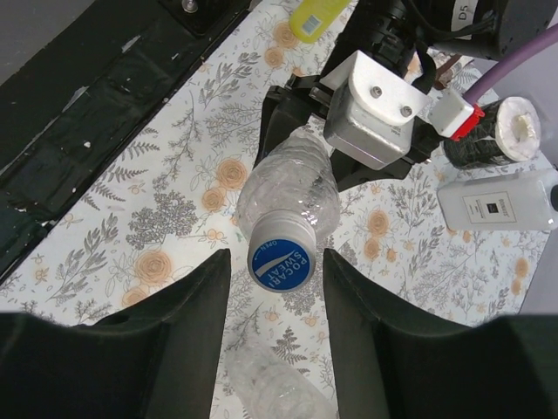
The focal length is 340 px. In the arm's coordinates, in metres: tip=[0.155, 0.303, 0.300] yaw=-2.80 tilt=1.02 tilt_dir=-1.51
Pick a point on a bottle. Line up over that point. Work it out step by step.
Bottle: pixel (288, 209)
Spot straight below the gripper: (276, 257)
Error right in the picture ≈ 0.016 m
Error up in the picture ≈ 0.023 m
Picture right, in the arm's axes = (cos(yaw), sin(yaw)) = (cos(-2.80), sin(-2.80)) = (-0.942, -0.335)
Picture up, in the arm's axes = (-sin(yaw), cos(yaw)) = (0.335, -0.942)
Move = error right × picture right + error up × picture up = 0.016 × (-0.942, -0.335) + 0.023 × (0.335, -0.942) = (-0.007, -0.027) m
Goal = tip + move = (0.155, 0.303) + (-0.007, -0.027) = (0.148, 0.276) m
Length of the move = √((-0.007)² + (-0.027)²) = 0.028 m
Lined up to begin with (within 0.02 m)? 0.028 ≥ 0.02, so no
